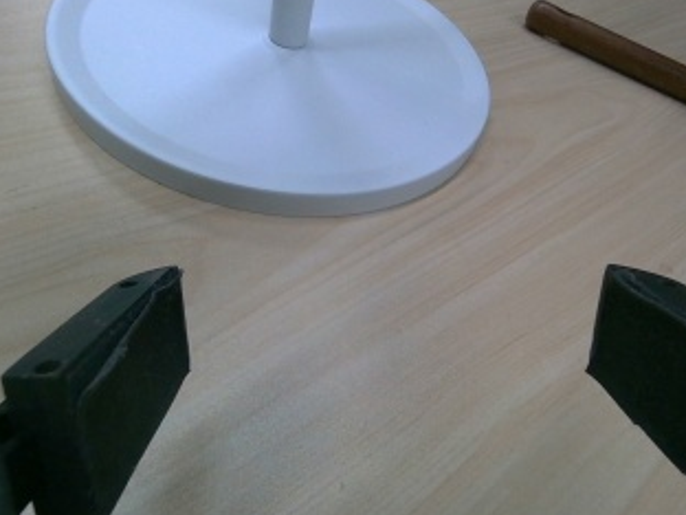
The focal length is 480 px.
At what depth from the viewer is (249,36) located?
22.9 centimetres

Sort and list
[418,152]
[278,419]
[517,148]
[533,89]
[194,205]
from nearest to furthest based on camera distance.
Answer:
[278,419] → [194,205] → [418,152] → [517,148] → [533,89]

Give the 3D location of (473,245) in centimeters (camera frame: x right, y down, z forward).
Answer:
(5.3, -0.5, 19.5)

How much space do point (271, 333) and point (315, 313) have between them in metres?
0.02

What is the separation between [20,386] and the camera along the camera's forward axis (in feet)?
0.19

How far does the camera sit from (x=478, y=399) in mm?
155

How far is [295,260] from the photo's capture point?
0.566 feet

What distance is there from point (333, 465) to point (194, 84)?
0.521 feet

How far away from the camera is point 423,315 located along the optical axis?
0.17 meters

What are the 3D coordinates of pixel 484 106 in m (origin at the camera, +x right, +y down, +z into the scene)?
(0.070, -0.074, 0.235)

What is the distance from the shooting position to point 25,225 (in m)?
0.16

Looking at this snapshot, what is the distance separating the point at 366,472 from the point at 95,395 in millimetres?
93

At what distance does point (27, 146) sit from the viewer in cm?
17.9

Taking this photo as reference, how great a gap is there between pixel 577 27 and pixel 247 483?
32.7cm

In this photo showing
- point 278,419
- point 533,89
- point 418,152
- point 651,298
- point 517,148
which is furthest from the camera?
point 533,89

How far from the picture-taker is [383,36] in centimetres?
25.5

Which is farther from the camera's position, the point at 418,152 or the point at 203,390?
the point at 418,152

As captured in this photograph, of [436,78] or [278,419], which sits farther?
[436,78]

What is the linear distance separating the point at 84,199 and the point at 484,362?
0.499ft

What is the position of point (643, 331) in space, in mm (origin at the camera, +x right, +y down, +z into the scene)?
(52, 13, 82)

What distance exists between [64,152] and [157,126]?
0.118 ft

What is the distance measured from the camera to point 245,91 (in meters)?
0.20

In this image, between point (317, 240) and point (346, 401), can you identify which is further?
point (317, 240)
